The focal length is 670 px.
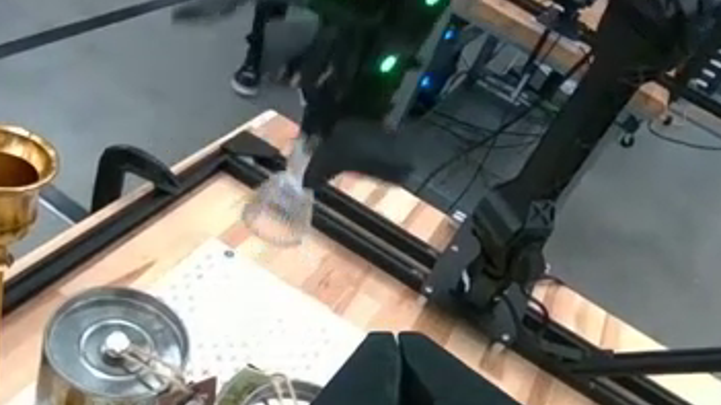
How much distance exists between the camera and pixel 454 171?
2.75 m

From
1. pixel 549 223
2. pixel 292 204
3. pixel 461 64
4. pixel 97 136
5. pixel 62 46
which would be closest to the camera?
pixel 292 204

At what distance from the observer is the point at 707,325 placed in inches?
108.52

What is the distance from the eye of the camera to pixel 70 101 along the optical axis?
92.10 inches

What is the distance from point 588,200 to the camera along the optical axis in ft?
10.68

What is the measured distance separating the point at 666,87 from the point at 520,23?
45.5cm

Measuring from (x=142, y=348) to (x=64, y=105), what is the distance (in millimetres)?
2187

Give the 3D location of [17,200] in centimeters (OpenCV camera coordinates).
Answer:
(-10.8, -0.1, 20.6)

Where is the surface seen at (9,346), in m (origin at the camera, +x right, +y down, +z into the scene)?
(-0.314, 0.128, 0.573)

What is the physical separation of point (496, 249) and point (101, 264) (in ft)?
1.43

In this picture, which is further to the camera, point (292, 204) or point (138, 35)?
point (138, 35)

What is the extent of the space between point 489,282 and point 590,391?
0.630ft

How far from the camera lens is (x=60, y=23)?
2.71m

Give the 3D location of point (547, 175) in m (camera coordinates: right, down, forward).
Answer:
(0.199, -0.027, 0.721)

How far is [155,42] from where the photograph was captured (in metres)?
2.87

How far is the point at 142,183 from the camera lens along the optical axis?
0.80 metres

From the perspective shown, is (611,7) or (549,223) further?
(549,223)

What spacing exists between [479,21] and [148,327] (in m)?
1.81

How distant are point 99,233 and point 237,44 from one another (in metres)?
2.56

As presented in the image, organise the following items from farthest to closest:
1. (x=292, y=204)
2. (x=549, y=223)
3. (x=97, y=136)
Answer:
1. (x=97, y=136)
2. (x=549, y=223)
3. (x=292, y=204)

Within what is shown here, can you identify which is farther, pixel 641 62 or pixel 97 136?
pixel 97 136

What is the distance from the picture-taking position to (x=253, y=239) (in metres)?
0.81

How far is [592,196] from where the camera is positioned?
3.30 metres
